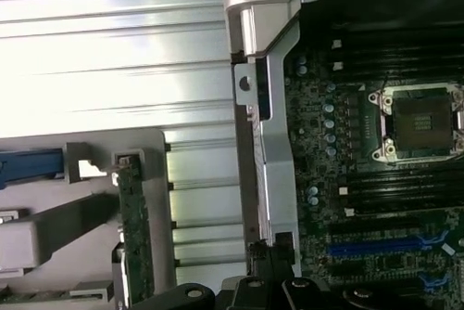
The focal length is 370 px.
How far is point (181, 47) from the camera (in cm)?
36.5
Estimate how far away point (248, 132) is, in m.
0.352
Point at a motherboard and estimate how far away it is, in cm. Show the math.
Position in the image: (418, 126)
Edge pixels: (415, 30), (415, 295)
Size in the image = 295 - 30 = 265 px
Physical size ≈ 25.9 cm
Depth = focal length * physical size / size in the image = 370 * 25.9 / 265 = 36.2 cm
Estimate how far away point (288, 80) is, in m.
0.350
